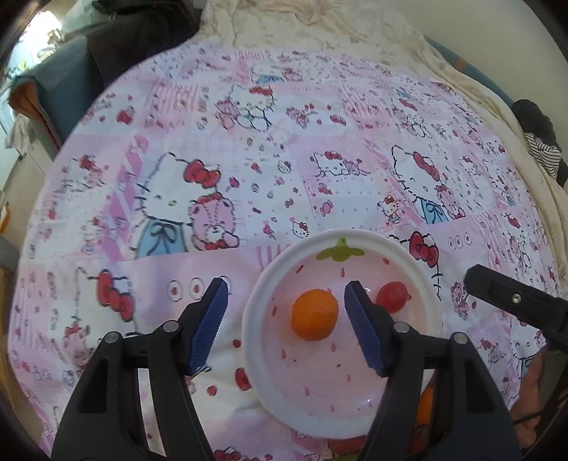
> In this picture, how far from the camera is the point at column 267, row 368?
about 14.7 centimetres
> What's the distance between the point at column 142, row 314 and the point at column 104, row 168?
about 17.1 centimetres
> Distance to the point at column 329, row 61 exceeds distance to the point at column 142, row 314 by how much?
about 32.0 centimetres
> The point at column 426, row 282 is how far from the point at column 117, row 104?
about 45.4 centimetres
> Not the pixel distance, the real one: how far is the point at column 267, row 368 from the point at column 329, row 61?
about 66.7 centimetres
